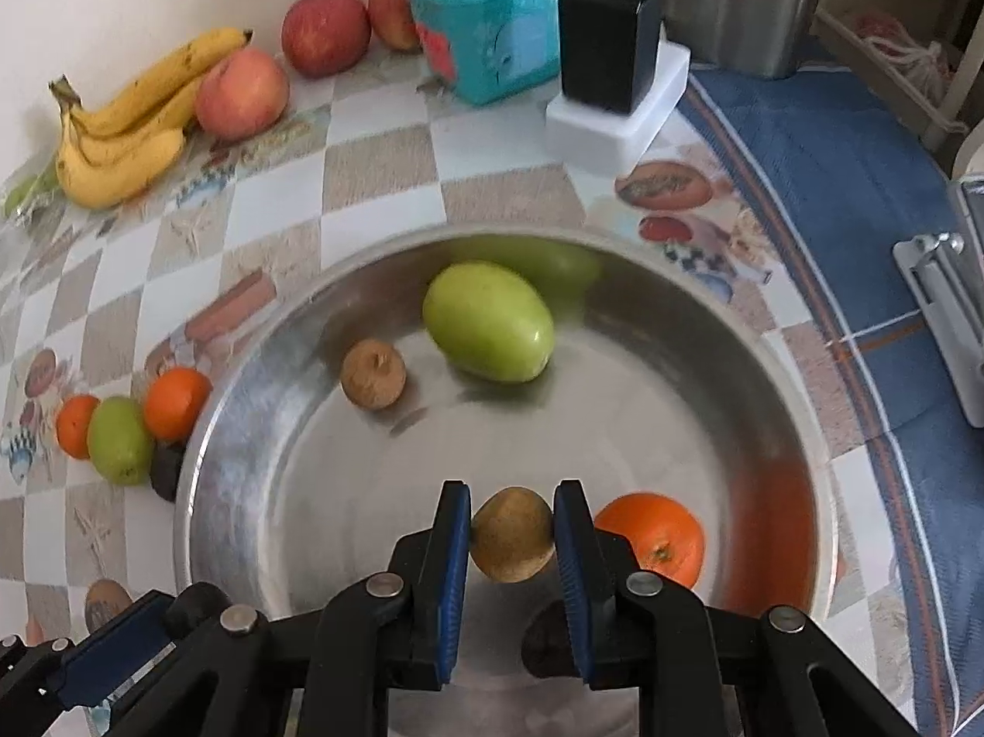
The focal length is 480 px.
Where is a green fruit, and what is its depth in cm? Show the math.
Position in the image: (484, 314)
Edges: (425, 295), (553, 346)
Size in the image = √((553 − 425)² + (346 − 295)²) = 138 px
Physical size ≈ 5.0 cm
Distance from the camera = focal length × physical size / size in the image = 480 × 5.0 / 138 = 17.4 cm
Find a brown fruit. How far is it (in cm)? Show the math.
Position in the image: (373, 370)
Edges: (363, 408), (383, 341)
Size in the image = √((383 − 363)² + (408 − 341)²) = 70 px
Physical size ≈ 2.6 cm
Distance from the camera = focal length × physical size / size in the image = 480 × 2.6 / 70 = 17.8 cm
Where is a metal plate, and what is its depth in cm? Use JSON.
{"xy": [656, 391], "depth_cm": 17.6}
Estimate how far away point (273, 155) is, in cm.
26.3
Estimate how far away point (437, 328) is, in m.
0.169
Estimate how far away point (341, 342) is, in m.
0.187
